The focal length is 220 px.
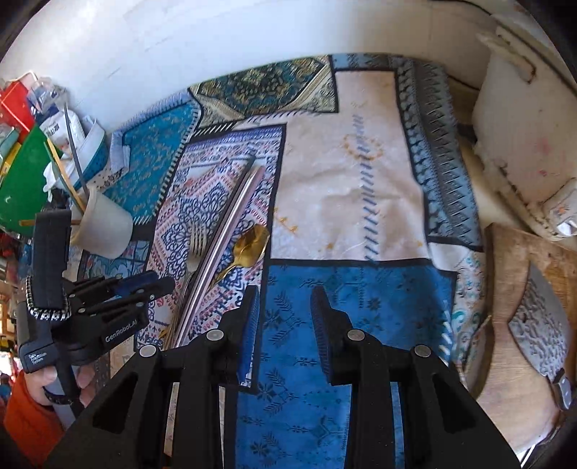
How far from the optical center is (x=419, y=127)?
241mm

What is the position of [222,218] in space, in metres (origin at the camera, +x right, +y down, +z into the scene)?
(-0.070, -0.024, 0.253)

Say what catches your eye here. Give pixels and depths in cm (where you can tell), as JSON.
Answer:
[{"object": "cleaver", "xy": [541, 314]}, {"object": "wooden board", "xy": [505, 259]}, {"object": "cup", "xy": [104, 225], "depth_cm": 23.5}, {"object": "fork", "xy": [198, 245], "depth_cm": 24.9}]

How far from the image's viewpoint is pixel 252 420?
6.53 inches

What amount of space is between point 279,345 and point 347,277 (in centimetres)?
9.0

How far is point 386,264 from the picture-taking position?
7.63 inches

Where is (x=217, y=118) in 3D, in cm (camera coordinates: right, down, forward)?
(-11.3, -20.9, 33.5)

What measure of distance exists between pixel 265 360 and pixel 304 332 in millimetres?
47

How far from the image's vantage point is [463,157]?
0.210m

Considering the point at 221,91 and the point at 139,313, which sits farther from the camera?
the point at 221,91

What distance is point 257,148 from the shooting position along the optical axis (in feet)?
0.930

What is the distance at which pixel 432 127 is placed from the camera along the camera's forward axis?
22.8 centimetres

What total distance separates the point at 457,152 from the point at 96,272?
59.3cm

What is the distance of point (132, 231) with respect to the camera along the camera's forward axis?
289mm

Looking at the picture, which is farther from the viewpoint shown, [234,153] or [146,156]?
[146,156]

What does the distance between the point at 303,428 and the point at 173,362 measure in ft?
0.566

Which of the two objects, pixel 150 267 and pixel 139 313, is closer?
pixel 139 313

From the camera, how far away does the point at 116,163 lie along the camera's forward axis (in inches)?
13.10
